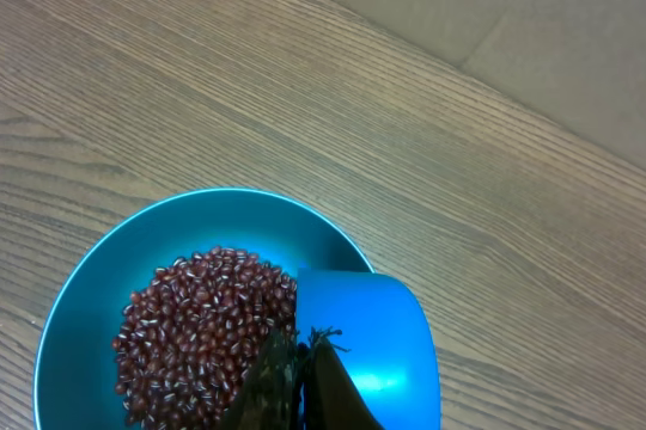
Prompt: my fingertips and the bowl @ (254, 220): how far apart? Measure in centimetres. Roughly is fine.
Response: 14cm

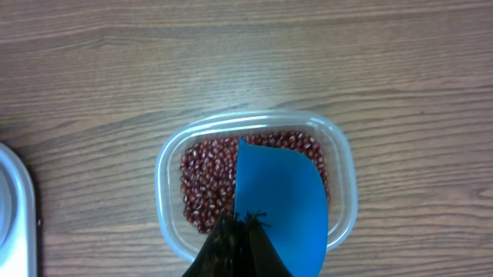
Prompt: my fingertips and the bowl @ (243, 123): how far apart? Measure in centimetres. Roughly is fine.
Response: 12cm

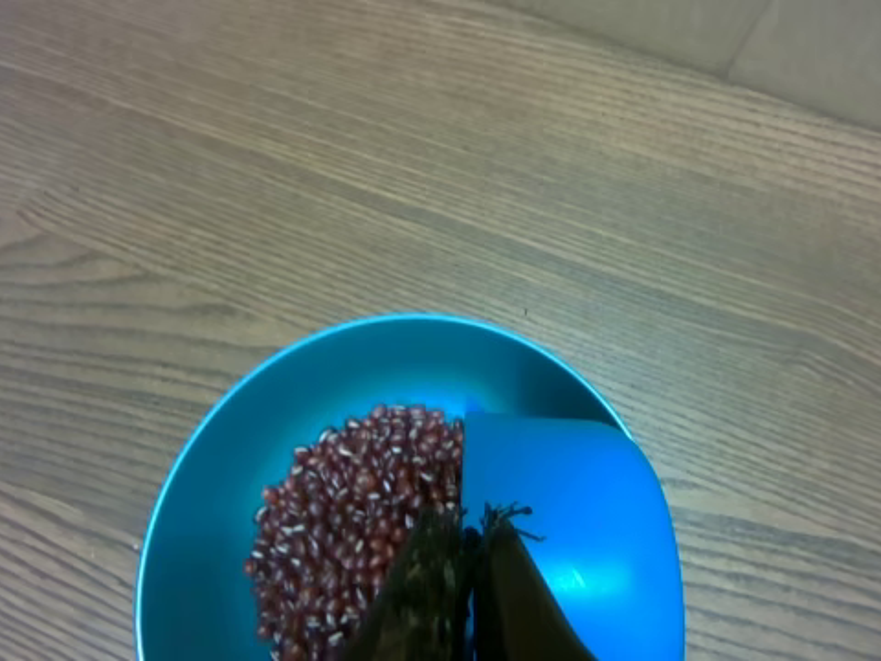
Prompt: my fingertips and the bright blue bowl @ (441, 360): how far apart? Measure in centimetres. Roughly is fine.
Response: 14cm

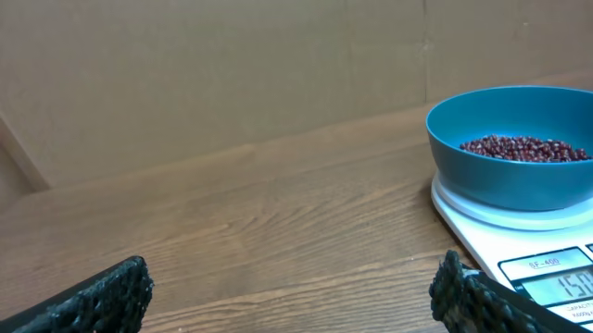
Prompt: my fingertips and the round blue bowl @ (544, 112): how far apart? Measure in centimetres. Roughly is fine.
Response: 38cm

